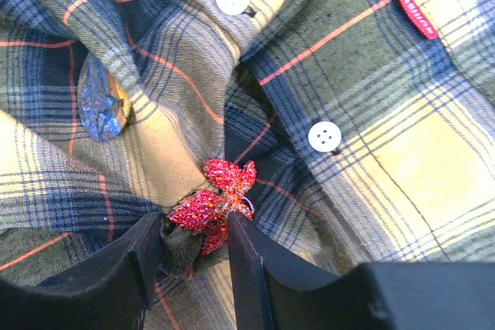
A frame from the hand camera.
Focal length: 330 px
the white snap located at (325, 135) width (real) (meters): 0.013
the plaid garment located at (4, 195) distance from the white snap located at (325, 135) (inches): 5.1
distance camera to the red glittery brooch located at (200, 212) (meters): 0.143
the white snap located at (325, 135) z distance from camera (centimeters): 13.5
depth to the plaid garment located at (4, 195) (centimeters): 13.1
